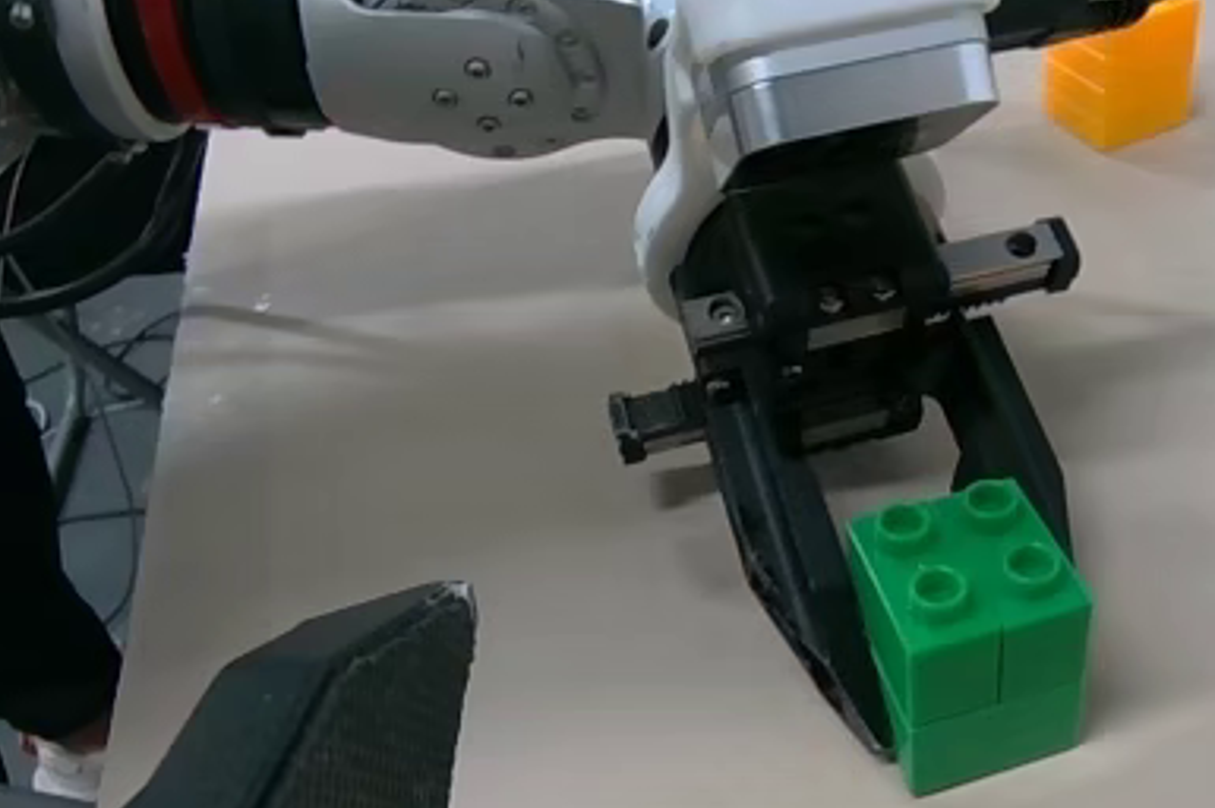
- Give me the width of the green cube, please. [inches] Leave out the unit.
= 1.5
